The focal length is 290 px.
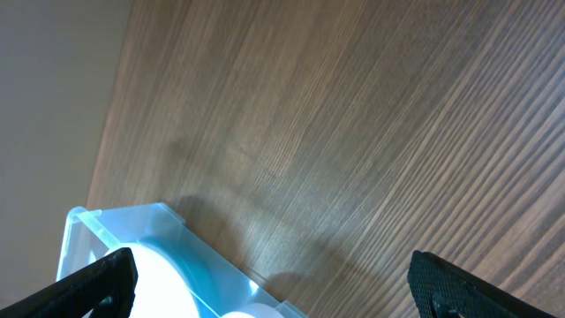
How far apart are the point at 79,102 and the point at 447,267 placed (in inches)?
23.69

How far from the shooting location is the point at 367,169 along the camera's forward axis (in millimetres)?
325

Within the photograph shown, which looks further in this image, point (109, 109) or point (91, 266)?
point (109, 109)

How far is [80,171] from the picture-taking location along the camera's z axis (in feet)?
1.869

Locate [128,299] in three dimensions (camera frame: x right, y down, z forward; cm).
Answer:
(-4.8, 4.5, 8.9)

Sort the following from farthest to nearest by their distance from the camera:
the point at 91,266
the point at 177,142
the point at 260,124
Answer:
the point at 177,142, the point at 260,124, the point at 91,266

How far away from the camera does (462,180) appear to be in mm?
283

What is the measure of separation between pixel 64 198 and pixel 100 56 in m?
0.297

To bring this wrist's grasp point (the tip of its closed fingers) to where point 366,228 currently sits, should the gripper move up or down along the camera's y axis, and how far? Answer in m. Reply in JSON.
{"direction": "down", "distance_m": 0.047}

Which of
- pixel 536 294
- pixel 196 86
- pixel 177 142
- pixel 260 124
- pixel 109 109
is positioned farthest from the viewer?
pixel 109 109

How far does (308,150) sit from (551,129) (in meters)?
0.230

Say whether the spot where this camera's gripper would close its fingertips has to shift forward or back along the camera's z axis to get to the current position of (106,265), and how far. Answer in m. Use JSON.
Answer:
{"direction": "back", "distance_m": 0.017}

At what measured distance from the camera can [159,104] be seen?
47.7cm

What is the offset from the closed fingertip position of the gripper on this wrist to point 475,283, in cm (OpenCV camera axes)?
(4.7, -0.4, -2.7)

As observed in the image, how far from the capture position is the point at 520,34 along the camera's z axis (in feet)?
0.830

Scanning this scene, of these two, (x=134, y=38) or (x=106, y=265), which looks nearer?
(x=106, y=265)

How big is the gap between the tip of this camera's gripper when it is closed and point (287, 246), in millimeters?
300

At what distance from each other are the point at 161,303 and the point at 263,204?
0.740 ft

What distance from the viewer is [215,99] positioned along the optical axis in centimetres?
41.9

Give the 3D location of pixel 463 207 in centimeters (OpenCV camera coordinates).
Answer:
(18.3, 4.9, 28.4)

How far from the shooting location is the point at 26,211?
53.0cm

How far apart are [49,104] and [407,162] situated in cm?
55.5

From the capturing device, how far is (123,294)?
0.086 m

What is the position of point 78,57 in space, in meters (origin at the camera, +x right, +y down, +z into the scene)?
(-0.336, -0.166, 0.472)

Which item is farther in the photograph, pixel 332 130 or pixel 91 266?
pixel 332 130

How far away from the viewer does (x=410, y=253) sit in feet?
1.020

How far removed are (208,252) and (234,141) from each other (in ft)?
0.583
